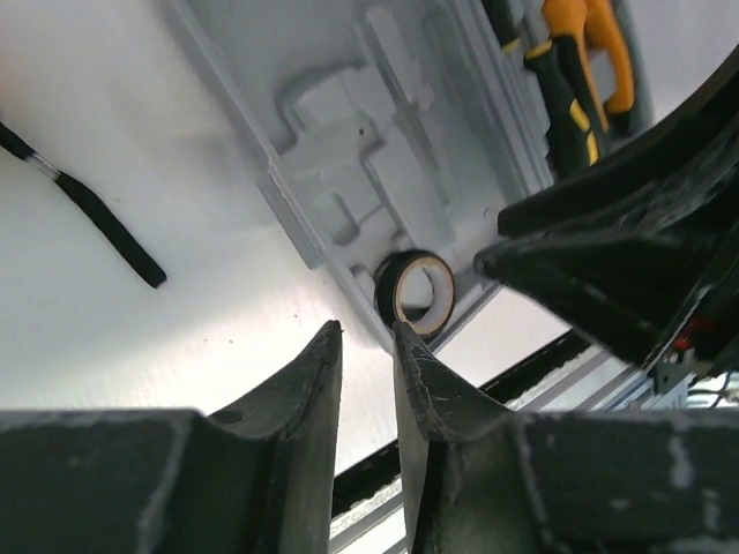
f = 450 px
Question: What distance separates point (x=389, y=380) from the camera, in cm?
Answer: 24.6 cm

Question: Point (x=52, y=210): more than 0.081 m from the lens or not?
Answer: yep

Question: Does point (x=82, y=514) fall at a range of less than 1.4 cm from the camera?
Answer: nope

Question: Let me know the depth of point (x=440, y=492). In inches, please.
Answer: 2.2 in

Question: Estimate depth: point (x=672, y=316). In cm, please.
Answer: 15.5 cm

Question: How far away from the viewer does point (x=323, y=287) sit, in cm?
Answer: 21.7 cm

